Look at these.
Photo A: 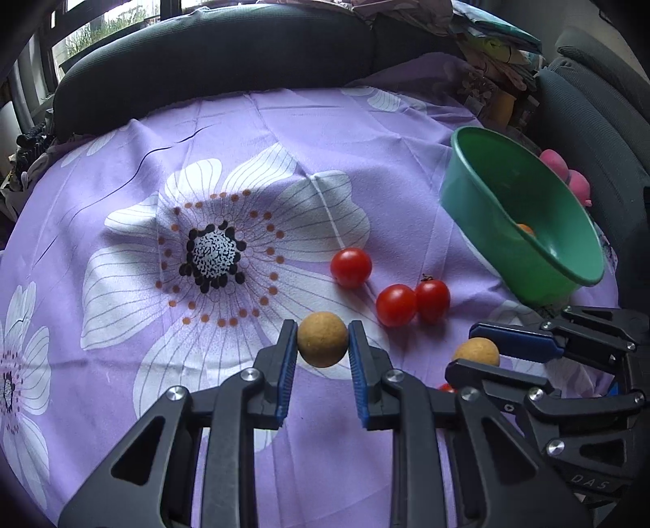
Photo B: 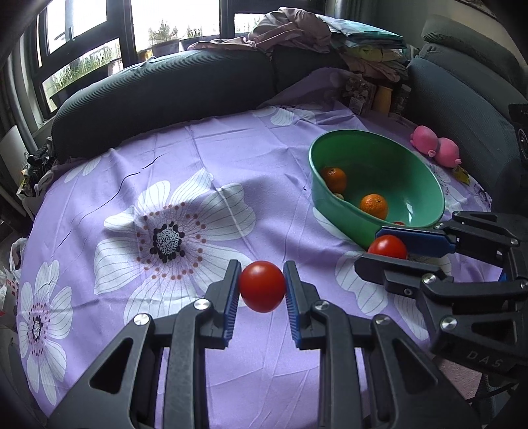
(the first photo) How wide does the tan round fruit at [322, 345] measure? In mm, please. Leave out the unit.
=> 24
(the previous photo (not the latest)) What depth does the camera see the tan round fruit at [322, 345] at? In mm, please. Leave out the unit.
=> 106
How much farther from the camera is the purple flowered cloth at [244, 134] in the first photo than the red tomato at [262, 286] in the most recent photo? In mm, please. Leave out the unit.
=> 162
